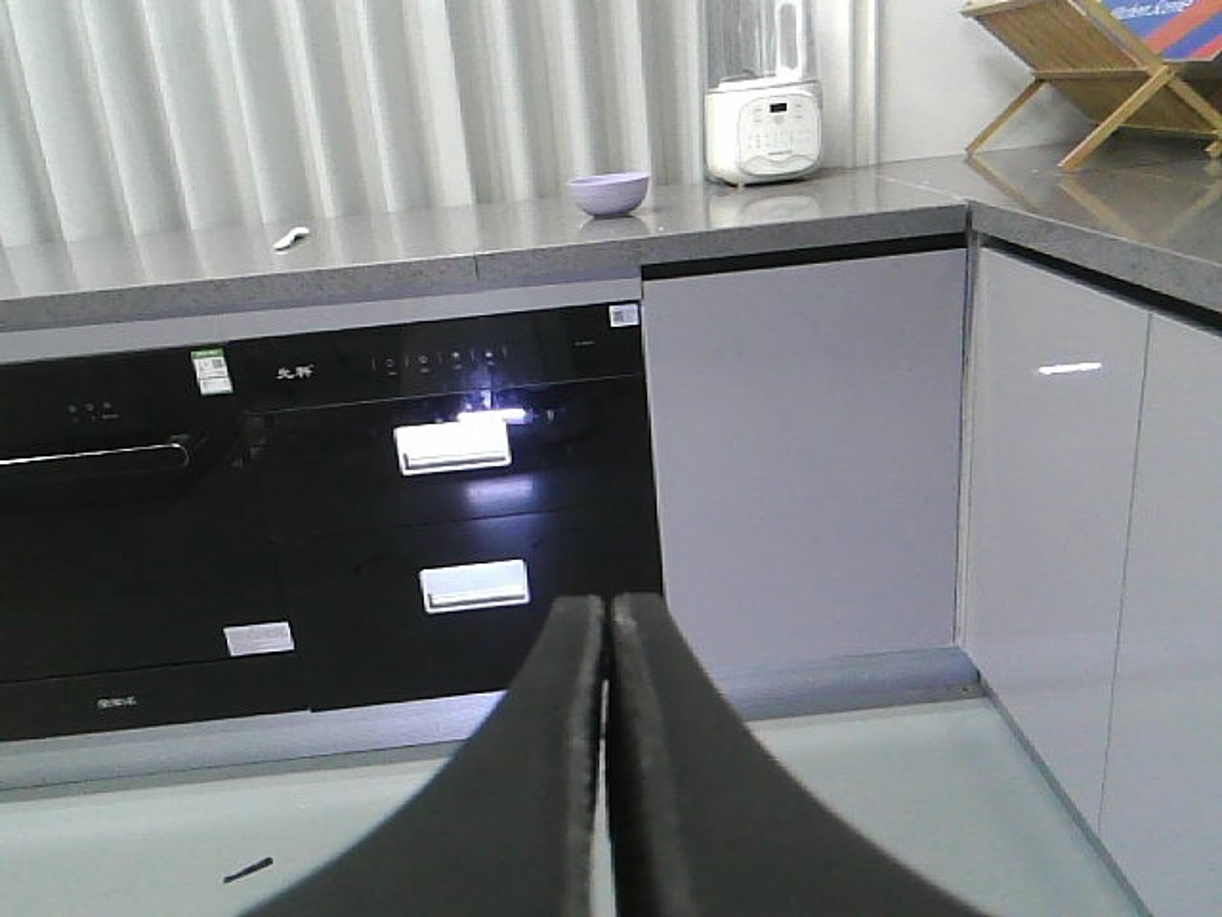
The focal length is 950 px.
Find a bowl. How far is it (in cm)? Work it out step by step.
Location: (604, 195)
Endpoints: (572, 198), (647, 191)
Span in the image = √((647 - 572)² + (198 - 191)²) = 75 px
Real span ≈ 11.8 cm
Depth = focal length × real span / span in the image = 950 × 11.8 / 75 = 149.5 cm
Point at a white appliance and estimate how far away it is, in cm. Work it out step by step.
Location: (766, 94)
Endpoints: (707, 92), (820, 92)
Span in the image = 820 - 707 = 113 px
Real span ≈ 19.8 cm
Depth = focal length × real span / span in the image = 950 × 19.8 / 113 = 166.5 cm
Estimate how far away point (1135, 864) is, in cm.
106.3
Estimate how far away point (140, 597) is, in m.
1.475
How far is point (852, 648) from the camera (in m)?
1.576
